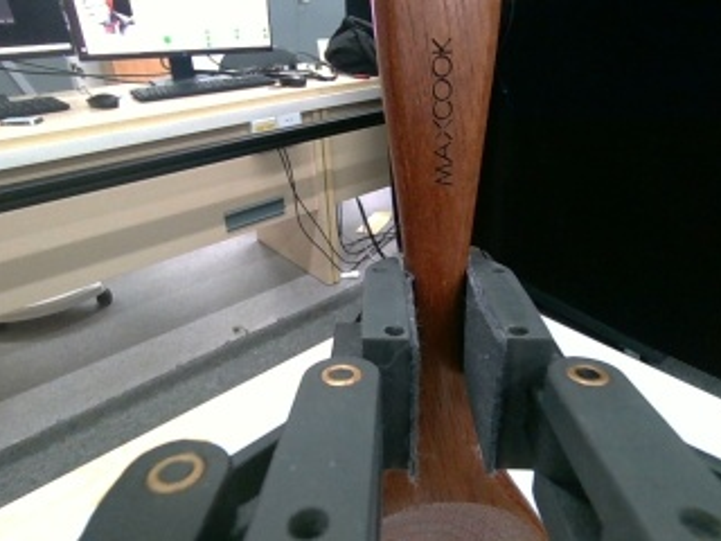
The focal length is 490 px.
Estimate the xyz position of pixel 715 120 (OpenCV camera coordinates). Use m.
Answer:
(0.731, -0.309, 0.966)

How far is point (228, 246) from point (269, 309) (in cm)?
57.8

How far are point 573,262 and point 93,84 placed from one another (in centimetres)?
166.2

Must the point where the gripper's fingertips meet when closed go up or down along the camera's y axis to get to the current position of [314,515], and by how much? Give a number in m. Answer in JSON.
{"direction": "down", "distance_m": 0.017}

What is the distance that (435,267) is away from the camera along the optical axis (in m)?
0.095

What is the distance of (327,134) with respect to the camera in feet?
4.208

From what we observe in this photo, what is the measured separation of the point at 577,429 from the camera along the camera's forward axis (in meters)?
0.060

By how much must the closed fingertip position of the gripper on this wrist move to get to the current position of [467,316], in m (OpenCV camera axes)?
(0.006, 0.002, -0.017)

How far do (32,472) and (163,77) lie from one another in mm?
1286

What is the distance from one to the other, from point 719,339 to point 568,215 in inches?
18.83

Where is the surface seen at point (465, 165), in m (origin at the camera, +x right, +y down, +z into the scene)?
(0.019, -0.019, 0.087)

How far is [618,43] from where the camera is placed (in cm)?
105.3

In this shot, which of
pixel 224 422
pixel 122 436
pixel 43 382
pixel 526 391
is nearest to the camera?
pixel 526 391

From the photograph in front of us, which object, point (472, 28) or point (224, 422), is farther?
point (224, 422)

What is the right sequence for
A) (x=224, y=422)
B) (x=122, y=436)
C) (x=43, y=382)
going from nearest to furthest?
(x=224, y=422) → (x=122, y=436) → (x=43, y=382)

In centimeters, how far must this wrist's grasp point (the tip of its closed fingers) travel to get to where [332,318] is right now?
165.9

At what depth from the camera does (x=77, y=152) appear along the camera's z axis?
3.937 ft

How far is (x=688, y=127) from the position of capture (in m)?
1.010

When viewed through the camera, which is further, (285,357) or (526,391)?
(285,357)

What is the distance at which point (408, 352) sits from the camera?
7.7cm

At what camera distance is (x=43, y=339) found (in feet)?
5.645

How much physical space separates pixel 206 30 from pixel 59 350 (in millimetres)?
1173

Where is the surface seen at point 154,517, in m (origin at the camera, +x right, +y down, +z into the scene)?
(-0.021, 0.025, 0.051)

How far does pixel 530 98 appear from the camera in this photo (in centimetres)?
129.6

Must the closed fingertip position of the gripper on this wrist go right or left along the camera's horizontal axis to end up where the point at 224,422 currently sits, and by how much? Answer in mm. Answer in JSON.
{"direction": "left", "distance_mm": 160}

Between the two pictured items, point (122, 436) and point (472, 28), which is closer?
point (472, 28)

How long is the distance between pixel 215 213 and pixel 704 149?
4.279ft
